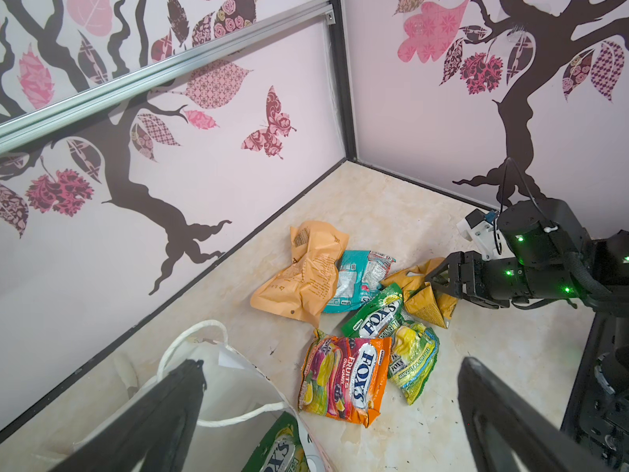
From the fingertips, how far forward (along the gripper axis) is the yellow-orange packet located at (344, 372)? Still 22.0 centimetres.
If the gripper moves 20 centimetres in the direction it points, is it still short of the green packet located at (378, 318), or not? (Y/N) Y
How far would my fingertips travel in a straight line to get to the paper bag located at (295, 295)? About 44.6 centimetres straight-line.
